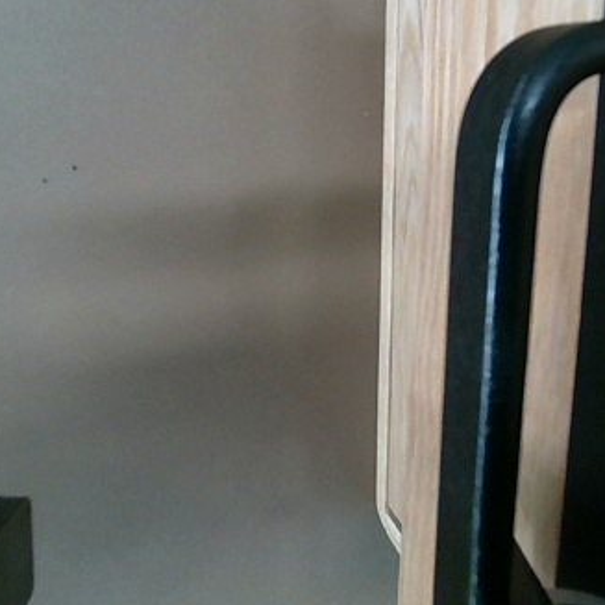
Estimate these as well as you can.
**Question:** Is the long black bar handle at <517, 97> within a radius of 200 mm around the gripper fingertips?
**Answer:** yes

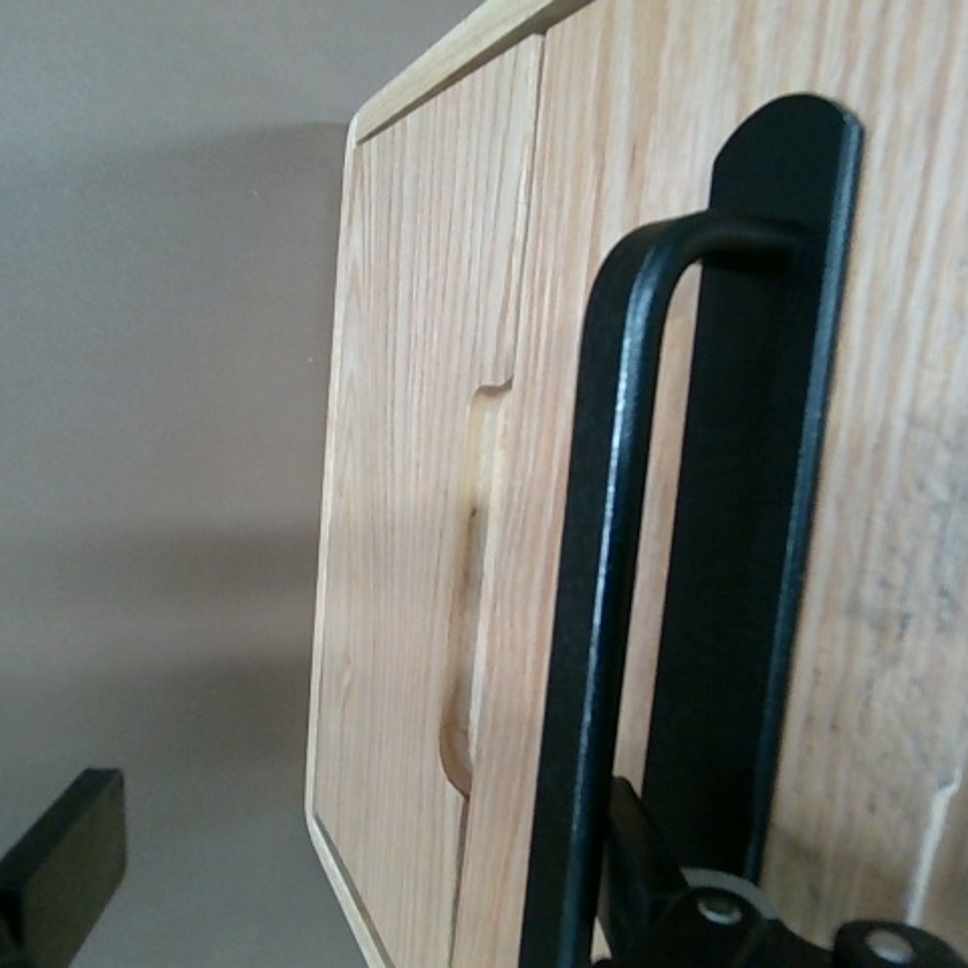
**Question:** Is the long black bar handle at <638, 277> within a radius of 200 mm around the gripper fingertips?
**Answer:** yes

